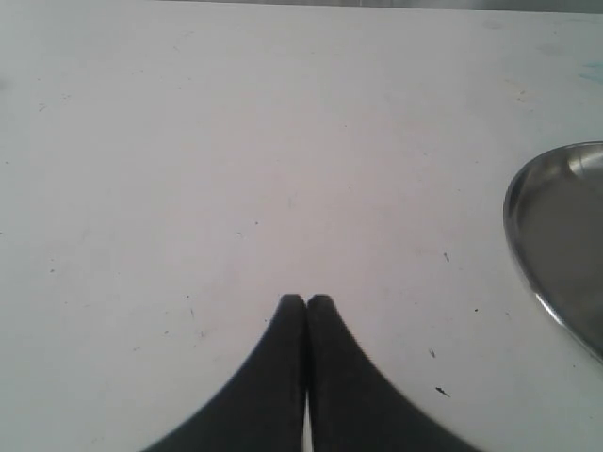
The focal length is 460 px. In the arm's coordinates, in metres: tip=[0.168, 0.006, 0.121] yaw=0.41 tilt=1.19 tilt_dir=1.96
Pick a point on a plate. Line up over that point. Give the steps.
Plate: pixel (565, 235)
Spot straight below the gripper: below the image
Gap right in the image ~ 0.190 m
Gap up in the image ~ 0.159 m
Image right, in the arm's axes = (cos(yaw), sin(yaw)) = (cos(0.41), sin(0.41)) = (0.917, 0.399)
Image up, in the arm's axes = (-sin(yaw), cos(yaw)) = (-0.399, 0.917)
Move = gap right * image right + gap up * image up = 0.190 * (0.917, 0.399) + 0.159 * (-0.399, 0.917) = (0.111, 0.222) m
Target = tip + move = (0.168, 0.006) + (0.111, 0.222) = (0.279, 0.228) m
Distance to move = sqrt(0.111**2 + 0.222**2) = 0.248 m
Already lined up (within 0.02 m)? 0.248 >= 0.02, so no
